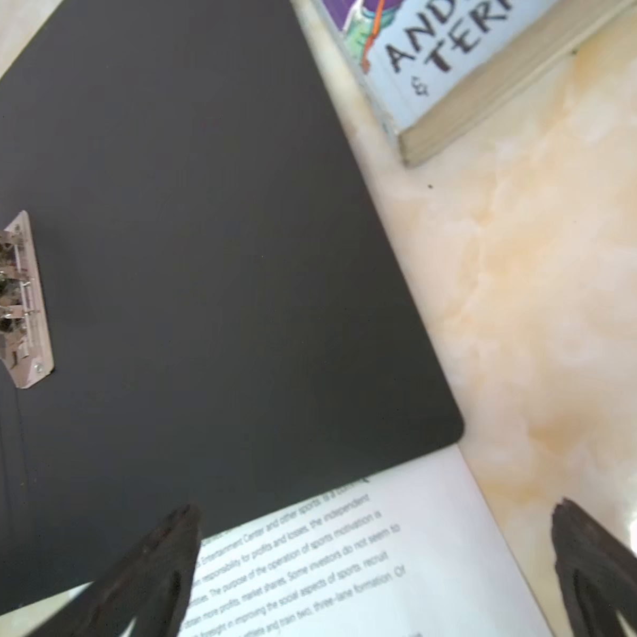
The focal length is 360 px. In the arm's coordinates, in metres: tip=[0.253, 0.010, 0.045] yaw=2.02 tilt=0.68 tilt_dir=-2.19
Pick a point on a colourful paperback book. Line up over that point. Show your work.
Colourful paperback book: at (441, 56)
Going straight down, the gripper lands at: (406, 480)
Gap right in the image ≈ 0.020 m
Gap up in the image ≈ 0.131 m
Image right, in the arm's axes = (cos(yaw), sin(yaw)) = (cos(2.02), sin(2.02)) = (-0.434, 0.901)
Image up, in the arm's axes = (-sin(yaw), cos(yaw)) = (-0.901, -0.434)
Move = gap right * image right + gap up * image up = 0.020 * (-0.434, 0.901) + 0.131 * (-0.901, -0.434) = (-0.127, -0.039) m
New position = tip + move = (0.253, 0.010) + (-0.127, -0.039) = (0.126, -0.029) m
Length of the move = sqrt((-0.127)^2 + (-0.039)^2) = 0.133 m
Lined up already (within 0.02 m)? 0.133 >= 0.02, so no
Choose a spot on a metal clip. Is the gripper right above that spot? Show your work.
Metal clip: at (2, 273)
Going straight down, the gripper lands at: (406, 480)
Gap right in the image ≈ -0.244 m
Gap up in the image ≈ 0.090 m
Image right, in the arm's axes = (cos(yaw), sin(yaw)) = (cos(2.02), sin(2.02)) = (-0.434, 0.901)
Image up, in the arm's axes = (-sin(yaw), cos(yaw)) = (-0.901, -0.434)
Move = gap right * image right + gap up * image up = -0.244 * (-0.434, 0.901) + 0.090 * (-0.901, -0.434) = (0.025, -0.259) m
New position = tip + move = (0.253, 0.010) + (0.025, -0.259) = (0.278, -0.249) m
Length of the move = sqrt(0.025^2 + (-0.259)^2) = 0.260 m
Lined up (within 0.02 m)? 0.260 >= 0.02, so no
